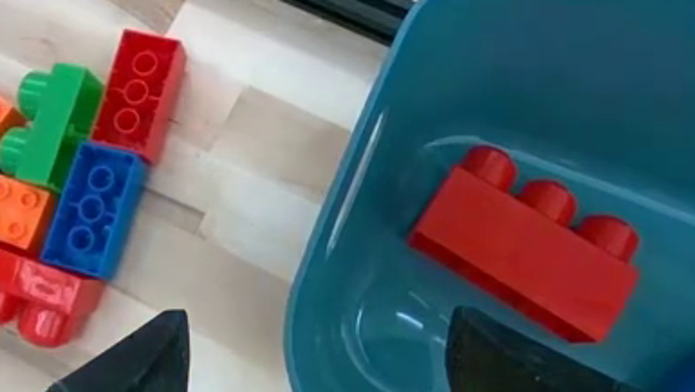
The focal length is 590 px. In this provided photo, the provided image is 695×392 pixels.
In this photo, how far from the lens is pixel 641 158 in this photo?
296 millimetres

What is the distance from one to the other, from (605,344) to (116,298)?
248 mm

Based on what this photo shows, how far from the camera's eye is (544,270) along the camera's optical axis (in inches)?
10.72

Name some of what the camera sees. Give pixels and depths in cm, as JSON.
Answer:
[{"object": "red brick", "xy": [522, 244], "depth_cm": 27.5}, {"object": "teal tub", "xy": [549, 84], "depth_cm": 26.8}]

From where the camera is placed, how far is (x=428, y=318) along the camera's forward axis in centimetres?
29.7

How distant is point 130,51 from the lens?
30.3cm

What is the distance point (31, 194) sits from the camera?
0.916ft

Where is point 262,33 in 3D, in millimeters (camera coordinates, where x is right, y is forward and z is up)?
(-48, 332, 90)

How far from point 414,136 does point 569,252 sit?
8.9 cm

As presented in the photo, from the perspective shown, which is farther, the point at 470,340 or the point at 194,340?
the point at 194,340

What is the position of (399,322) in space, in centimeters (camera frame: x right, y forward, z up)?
(2.6, 29.6, -6.4)

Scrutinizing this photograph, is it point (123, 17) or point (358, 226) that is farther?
point (123, 17)

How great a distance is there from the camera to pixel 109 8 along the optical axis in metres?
0.330

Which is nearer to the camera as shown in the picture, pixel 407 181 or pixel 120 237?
pixel 120 237

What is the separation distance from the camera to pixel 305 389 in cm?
17.8

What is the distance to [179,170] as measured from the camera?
1.019 ft

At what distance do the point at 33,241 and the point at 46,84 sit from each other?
8.1 cm

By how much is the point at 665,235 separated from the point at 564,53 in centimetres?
12.4
